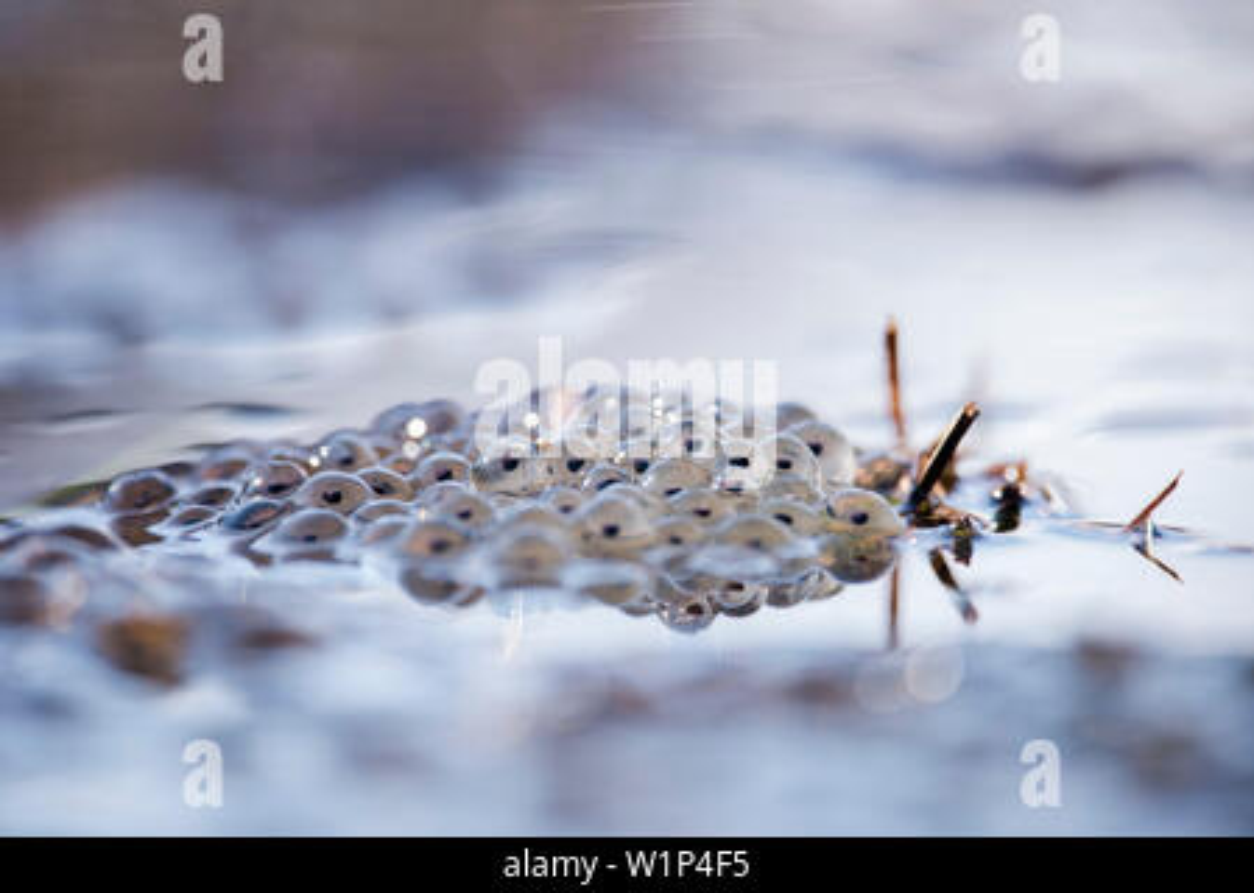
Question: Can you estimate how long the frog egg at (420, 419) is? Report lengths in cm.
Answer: It comes to about 1.1 cm.

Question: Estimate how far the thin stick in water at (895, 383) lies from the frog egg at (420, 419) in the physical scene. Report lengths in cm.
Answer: They're about 5.6 cm apart.

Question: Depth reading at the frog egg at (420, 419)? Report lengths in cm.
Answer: 21.1 cm from the camera.

